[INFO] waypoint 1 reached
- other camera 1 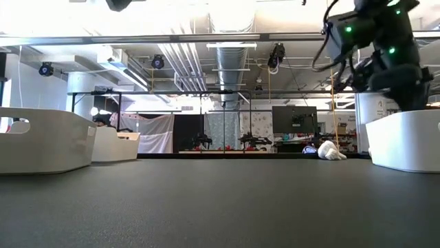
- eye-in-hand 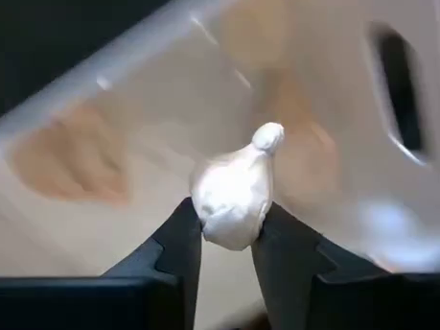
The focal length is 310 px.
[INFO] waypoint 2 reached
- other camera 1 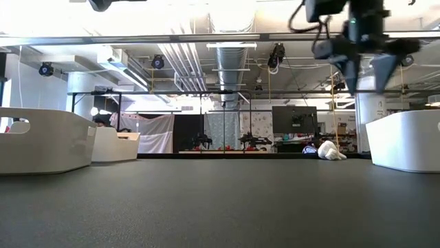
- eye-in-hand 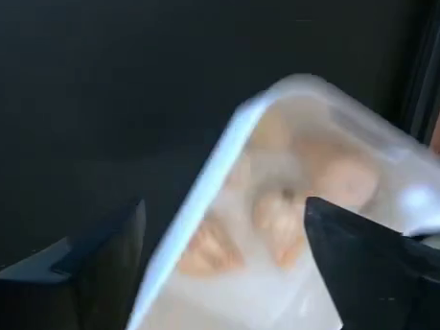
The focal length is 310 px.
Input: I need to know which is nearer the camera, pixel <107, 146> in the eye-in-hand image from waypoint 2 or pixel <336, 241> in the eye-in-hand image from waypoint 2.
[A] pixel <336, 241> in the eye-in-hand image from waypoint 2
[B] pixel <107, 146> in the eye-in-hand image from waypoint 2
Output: [A]
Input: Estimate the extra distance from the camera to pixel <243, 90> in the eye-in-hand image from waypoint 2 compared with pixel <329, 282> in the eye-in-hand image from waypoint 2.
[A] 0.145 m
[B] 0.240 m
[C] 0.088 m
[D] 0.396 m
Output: [A]
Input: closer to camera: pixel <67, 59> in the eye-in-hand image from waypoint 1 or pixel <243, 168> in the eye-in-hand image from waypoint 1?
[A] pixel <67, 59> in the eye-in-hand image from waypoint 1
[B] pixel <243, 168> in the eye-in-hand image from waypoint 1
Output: [B]
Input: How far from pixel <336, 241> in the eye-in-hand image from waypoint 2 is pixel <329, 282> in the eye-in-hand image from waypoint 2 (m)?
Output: 0.014 m
